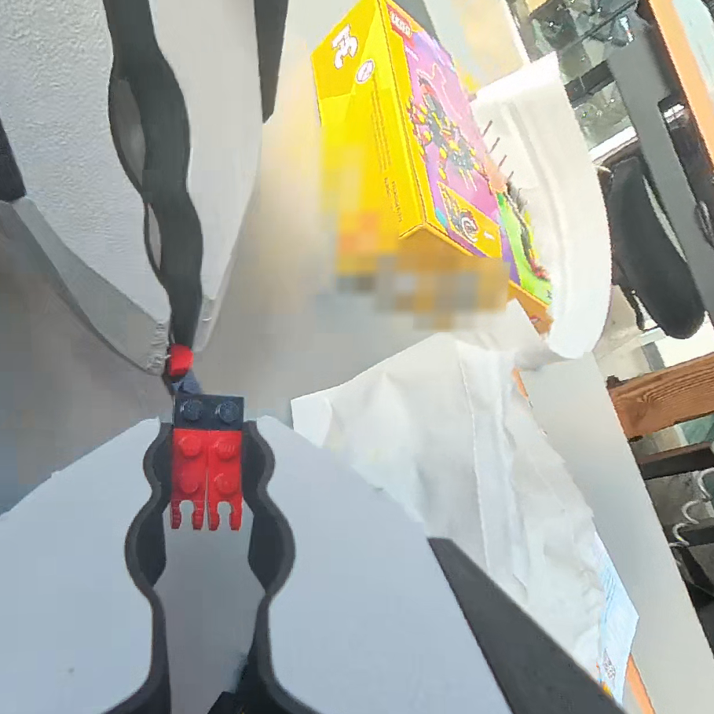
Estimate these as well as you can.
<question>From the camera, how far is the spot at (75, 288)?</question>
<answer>0.129 meters</answer>
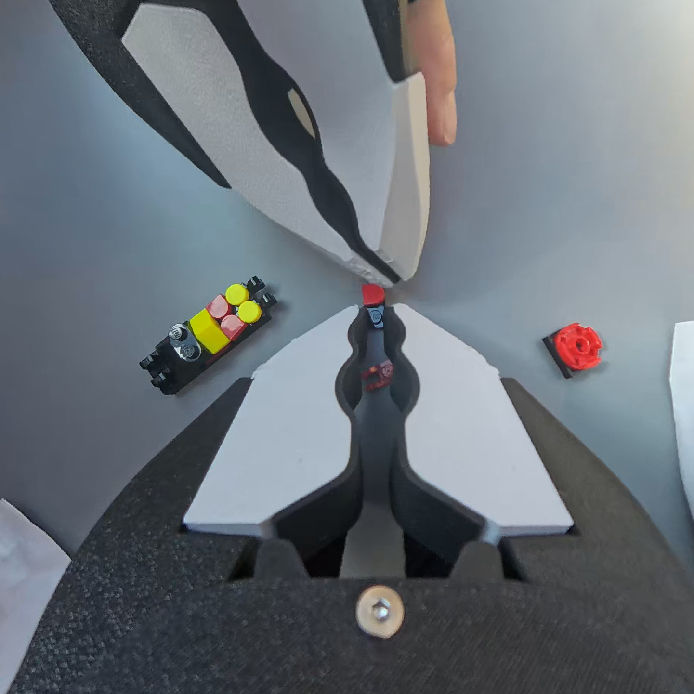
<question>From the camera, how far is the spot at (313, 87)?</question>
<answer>0.088 meters</answer>
